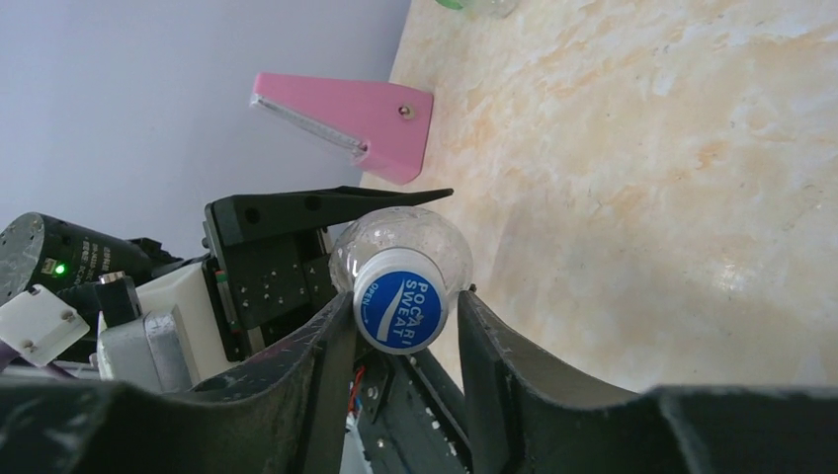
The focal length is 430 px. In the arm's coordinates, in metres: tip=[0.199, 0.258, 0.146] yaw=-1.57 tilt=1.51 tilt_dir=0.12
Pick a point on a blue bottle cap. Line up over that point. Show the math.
Blue bottle cap: at (399, 301)
Where the gripper would land: (660, 354)
Offset right in the picture ~ 0.014 m (measured parallel to the ground, though from here the point appears left of the landing spot)
Offset up in the picture ~ -0.009 m (measured parallel to the ground, though from here the point appears above the landing spot)
Picture right, in the arm's axes = (cos(yaw), sin(yaw)) = (cos(-1.57), sin(-1.57)) = (0.001, -1.000)
Picture up, in the arm's axes = (-sin(yaw), cos(yaw)) = (1.000, 0.001)
Move = offset right * picture right + offset up * picture up = 0.014 * (0.001, -1.000) + (-0.009) * (1.000, 0.001) = (-0.009, -0.014) m
Goal = tip + move = (0.199, 0.258) + (-0.009, -0.014) = (0.190, 0.244) m
Length of the move = sqrt((-0.009)**2 + (-0.014)**2) = 0.017 m
Already lined up (within 0.02 m)? 0.017 < 0.02, so yes
